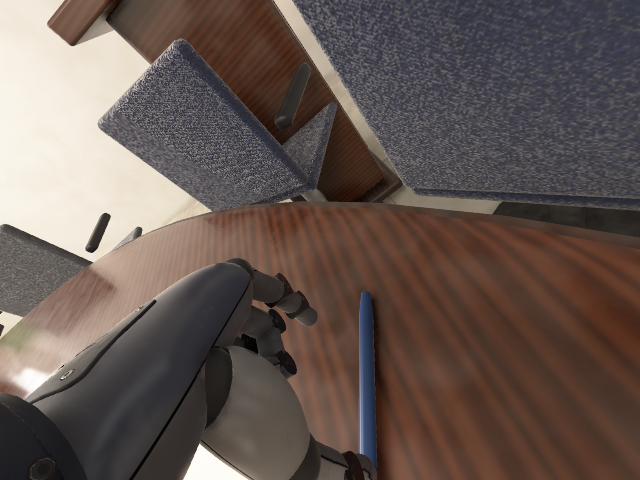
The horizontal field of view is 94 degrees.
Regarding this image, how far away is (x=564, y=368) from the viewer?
16.9 cm

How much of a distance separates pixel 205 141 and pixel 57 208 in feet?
8.671

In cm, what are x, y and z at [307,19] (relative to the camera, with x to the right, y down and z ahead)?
(-1.7, -29.4, 40.0)

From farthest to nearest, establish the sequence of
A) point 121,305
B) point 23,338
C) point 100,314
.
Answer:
1. point 23,338
2. point 100,314
3. point 121,305

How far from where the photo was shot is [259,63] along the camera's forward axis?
3.141ft

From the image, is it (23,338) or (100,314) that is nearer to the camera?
(100,314)

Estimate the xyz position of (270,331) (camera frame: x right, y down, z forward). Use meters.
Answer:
(-0.028, 0.052, 0.171)

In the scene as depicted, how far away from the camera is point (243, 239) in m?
0.450

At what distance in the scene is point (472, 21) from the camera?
0.306 meters

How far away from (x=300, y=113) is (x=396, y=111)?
2.315 ft

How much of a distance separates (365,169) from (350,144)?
0.144m

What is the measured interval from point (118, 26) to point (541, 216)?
1.311m

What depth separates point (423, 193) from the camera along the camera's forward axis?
2.089ft

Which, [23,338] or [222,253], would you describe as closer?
[222,253]

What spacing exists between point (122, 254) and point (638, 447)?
89.9 cm

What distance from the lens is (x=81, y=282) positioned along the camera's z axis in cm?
84.3

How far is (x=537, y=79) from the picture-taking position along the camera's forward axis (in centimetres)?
32.2

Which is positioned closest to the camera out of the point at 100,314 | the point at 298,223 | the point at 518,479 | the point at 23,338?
the point at 518,479

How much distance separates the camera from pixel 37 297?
4.302 feet

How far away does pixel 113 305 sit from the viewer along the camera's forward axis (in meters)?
0.612

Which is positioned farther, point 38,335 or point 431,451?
point 38,335

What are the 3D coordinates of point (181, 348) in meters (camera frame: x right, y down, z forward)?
(-0.038, 0.030, 0.082)

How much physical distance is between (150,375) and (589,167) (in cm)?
50.7
